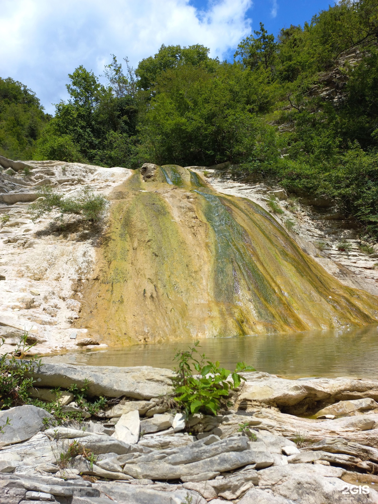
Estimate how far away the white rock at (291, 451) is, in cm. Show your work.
Edges: (282, 451), (298, 449)
True size: about 11.3 cm
Apparent size = sqrt((298 - 282)^2 + (451 - 449)^2) = 16 px
Focal length: about 300 px
Depth = focal length * true size / apparent size = 300 * 11.3 / 16 = 211.9 cm
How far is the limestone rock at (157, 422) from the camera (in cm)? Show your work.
Edges: (140, 427), (173, 418)
True size: about 28.0 cm
Apparent size = sqrt((173 - 140)^2 + (427 - 418)^2) = 34 px
Depth = focal length * true size / apparent size = 300 * 28.0 / 34 = 247.1 cm
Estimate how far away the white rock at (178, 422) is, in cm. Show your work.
Edges: (178, 413), (178, 431)
True size: about 15.1 cm
Apparent size = 431 - 413 = 18 px
Depth = focal length * true size / apparent size = 300 * 15.1 / 18 = 251.7 cm
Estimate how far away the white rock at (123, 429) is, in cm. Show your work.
Edges: (130, 411), (130, 443)
True size: about 25.5 cm
Apparent size = 443 - 411 = 32 px
Depth = focal length * true size / apparent size = 300 * 25.5 / 32 = 239.1 cm
